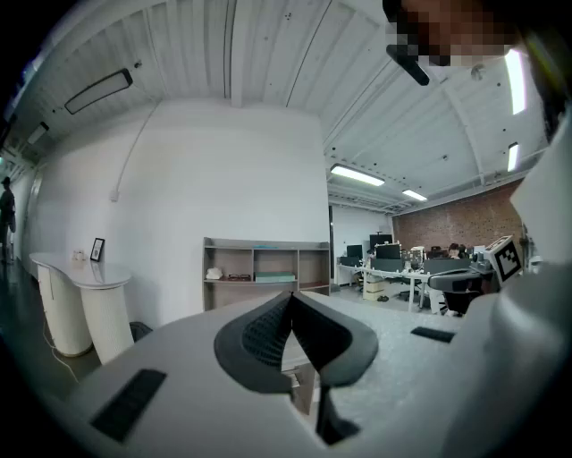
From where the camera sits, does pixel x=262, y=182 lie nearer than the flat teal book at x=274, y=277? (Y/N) N
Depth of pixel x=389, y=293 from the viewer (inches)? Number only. 116.2
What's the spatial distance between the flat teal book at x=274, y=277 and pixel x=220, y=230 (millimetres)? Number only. 504
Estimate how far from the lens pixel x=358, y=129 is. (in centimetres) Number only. 155.8
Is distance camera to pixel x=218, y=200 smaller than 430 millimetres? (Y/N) N
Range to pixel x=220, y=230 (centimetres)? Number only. 90.0
